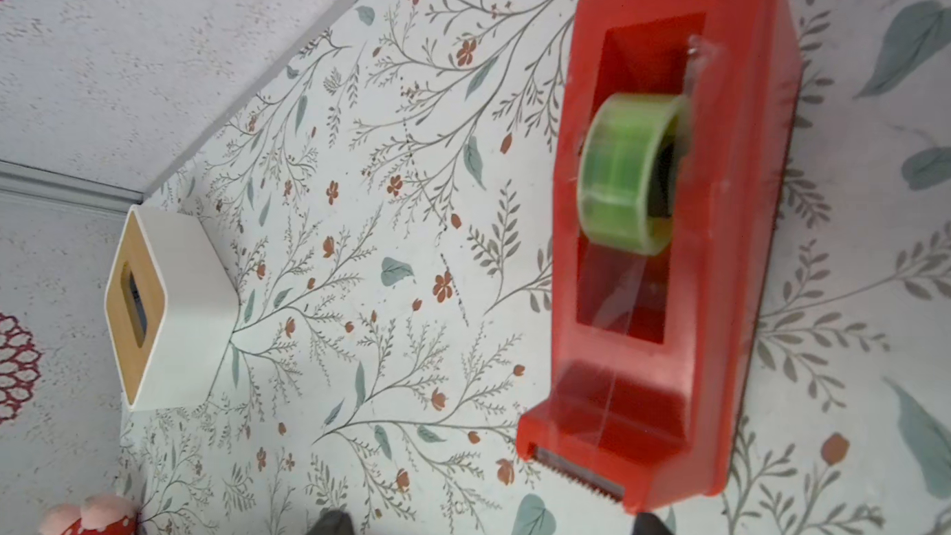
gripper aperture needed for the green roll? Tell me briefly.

About 2.6 cm.

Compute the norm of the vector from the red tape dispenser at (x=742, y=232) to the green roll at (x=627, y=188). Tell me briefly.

~3.9 cm

